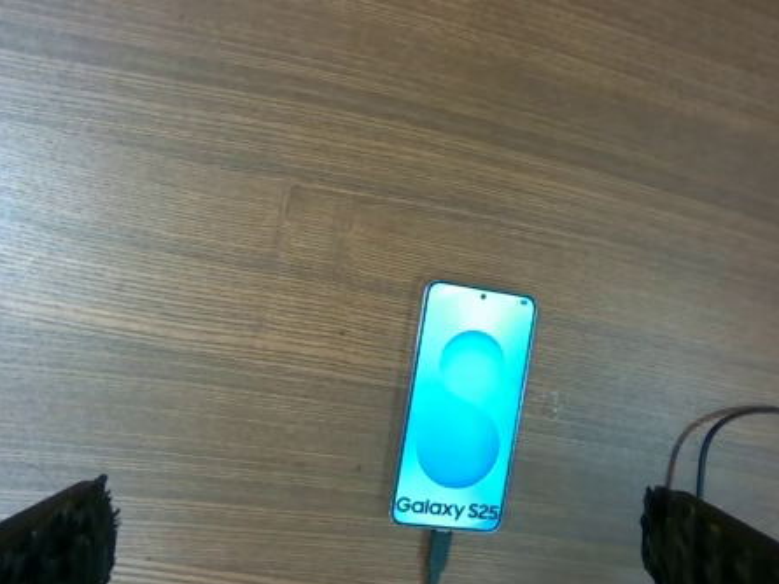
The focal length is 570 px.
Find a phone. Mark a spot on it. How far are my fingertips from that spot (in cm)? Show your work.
Where the fingertips would meet: at (384, 517), depth ≈ 9.5 cm
Phone: at (477, 320), depth ≈ 33.8 cm
Forward = object depth - fingertip depth = 33.8 - 9.5 = 24.3 cm
Right of the fingertips ≈ 5.2 cm
Down from the fingertips ≈ -3.1 cm
Total distance = √(forward² + right² + down²) = √(24.3² + 5.2² + (-3.1)²) = 25.0 cm
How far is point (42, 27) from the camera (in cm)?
29.4
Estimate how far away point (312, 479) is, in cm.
33.1
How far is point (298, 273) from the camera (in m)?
0.325
